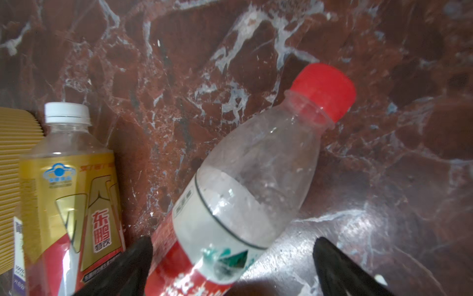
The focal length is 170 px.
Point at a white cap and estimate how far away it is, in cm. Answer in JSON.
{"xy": [61, 112], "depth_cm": 14.8}
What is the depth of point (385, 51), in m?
0.105
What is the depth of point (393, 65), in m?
0.104
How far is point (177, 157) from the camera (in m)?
0.161
